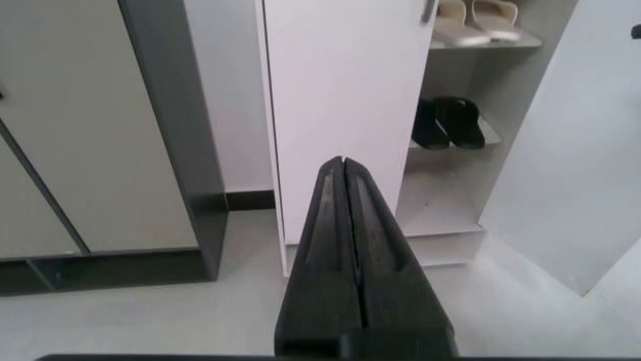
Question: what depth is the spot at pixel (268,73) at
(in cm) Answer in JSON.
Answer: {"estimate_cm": 49.3}

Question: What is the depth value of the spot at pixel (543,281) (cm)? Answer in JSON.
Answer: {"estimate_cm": 85.9}

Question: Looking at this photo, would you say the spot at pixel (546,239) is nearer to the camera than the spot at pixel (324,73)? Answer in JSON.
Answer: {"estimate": false}

